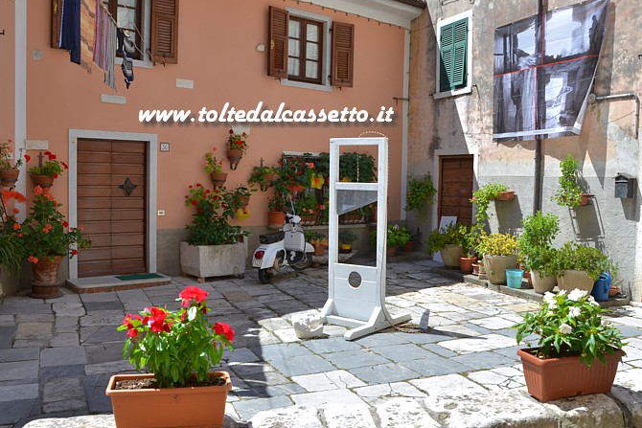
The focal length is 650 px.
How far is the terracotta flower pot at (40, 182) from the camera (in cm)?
864.1
